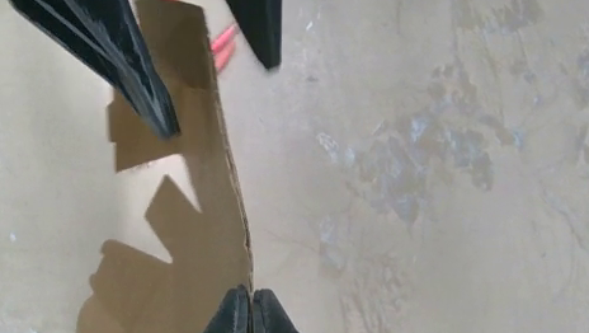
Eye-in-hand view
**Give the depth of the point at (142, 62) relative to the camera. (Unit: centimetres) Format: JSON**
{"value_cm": 18.7}

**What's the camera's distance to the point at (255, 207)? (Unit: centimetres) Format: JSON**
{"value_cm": 47.8}

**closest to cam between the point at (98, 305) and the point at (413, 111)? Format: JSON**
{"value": "point at (98, 305)"}

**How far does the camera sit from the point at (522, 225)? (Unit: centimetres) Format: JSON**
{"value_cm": 53.1}

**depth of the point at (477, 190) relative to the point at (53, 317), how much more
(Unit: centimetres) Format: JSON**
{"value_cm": 10.5}

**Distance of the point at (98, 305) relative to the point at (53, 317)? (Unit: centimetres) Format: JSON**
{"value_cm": 3.5}

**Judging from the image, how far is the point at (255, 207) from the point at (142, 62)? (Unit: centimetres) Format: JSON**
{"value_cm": 30.1}

